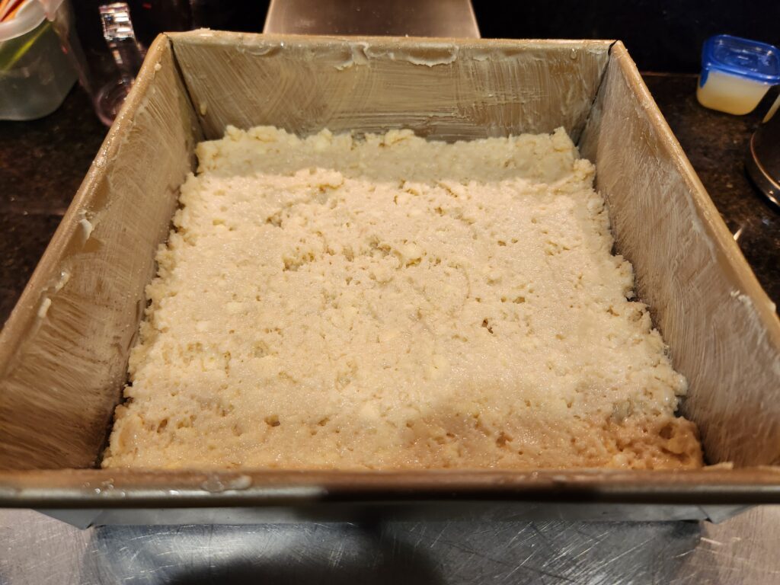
### How far is the pale cookie dough at (397, 314) from where the picture was taken (centimetres)? A rough figure will do. Say it as you would aloud.
twenty-six centimetres

### What's the camera's distance to the spot at pixel (516, 382) (centimetres)? A rough figure will do. Say it as you would aloud.
twenty-five centimetres

### How far do you reckon the spot at pixel (612, 410) is from the pale cookie dough at (397, 314) (centimetres)? A rough figure will do. Say it as you would aloud.
nine centimetres

### Calculate the distance from the spot at pixel (516, 382) to the spot at pixel (185, 103). (in centimetres) A rough figure will do. Say it as you would aloud.
twenty centimetres

### Estimate how far from the lens the spot at pixel (185, 103) is. (in centimetres) A rough figure will do. Say it as you would aloud.
thirty-one centimetres

